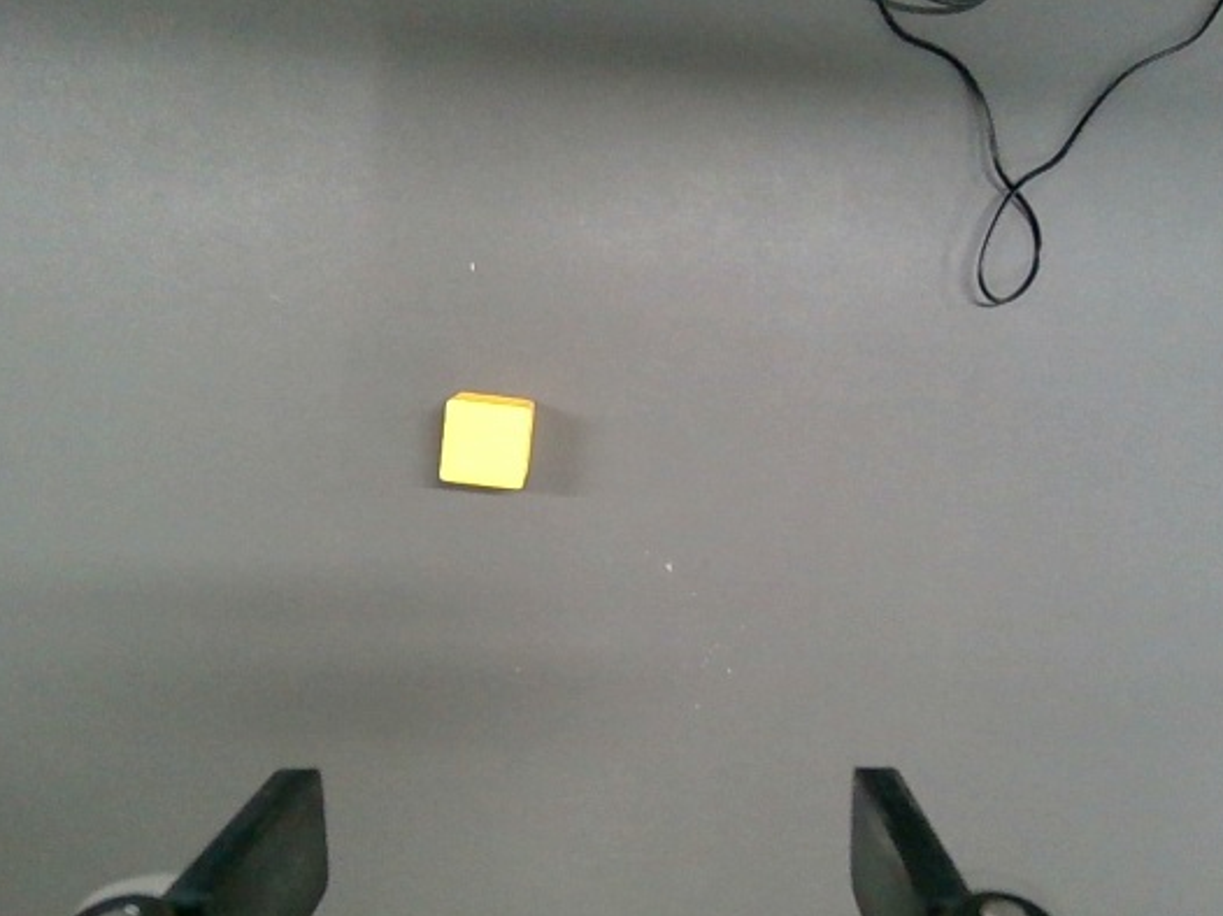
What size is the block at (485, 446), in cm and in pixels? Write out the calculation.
Actual size ≈ 5.5 cm
Endpoints: (481, 487), (491, 397)
Apparent size = √((491 − 481)² + (487 − 397)²) = 91 px
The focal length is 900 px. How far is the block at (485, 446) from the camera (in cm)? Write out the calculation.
Distance = focal length × actual size ÷ apparent size = 900 × 5.5 ÷ 91 = 54.4 cm
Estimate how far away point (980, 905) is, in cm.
10.6
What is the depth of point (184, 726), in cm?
61.8
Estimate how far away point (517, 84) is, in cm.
56.0
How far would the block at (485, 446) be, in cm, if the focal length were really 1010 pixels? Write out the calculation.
Distance = focal length × actual size ÷ apparent size = 1010 × 5.5 ÷ 91 = 61.0 cm
